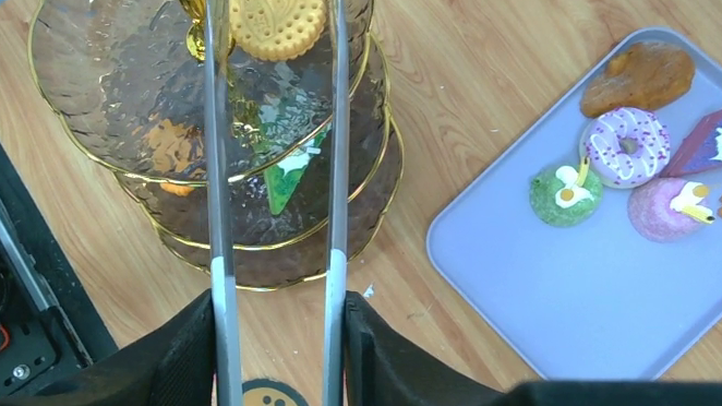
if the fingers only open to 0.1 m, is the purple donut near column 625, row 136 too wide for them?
No.
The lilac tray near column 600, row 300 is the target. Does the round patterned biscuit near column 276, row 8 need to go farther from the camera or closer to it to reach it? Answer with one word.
Farther.
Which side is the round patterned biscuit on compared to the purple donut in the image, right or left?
Left.
